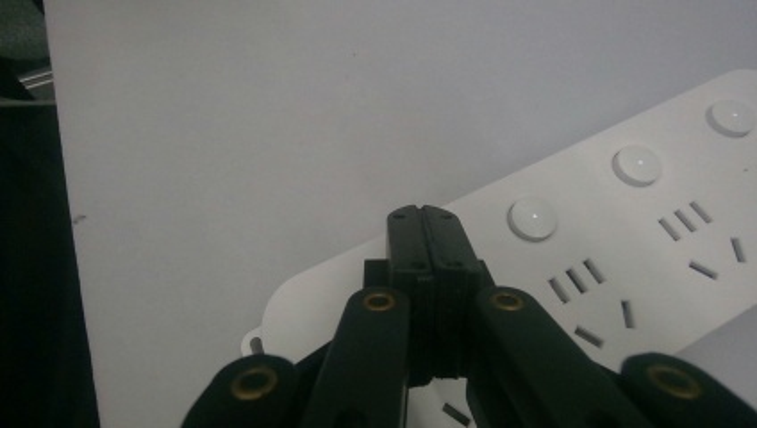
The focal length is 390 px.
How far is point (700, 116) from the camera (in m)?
0.135
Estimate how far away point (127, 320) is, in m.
0.138
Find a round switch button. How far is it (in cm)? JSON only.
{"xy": [534, 218], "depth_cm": 11.8}
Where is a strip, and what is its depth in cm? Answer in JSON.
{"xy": [643, 259], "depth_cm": 11.3}
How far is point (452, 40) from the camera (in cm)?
19.4
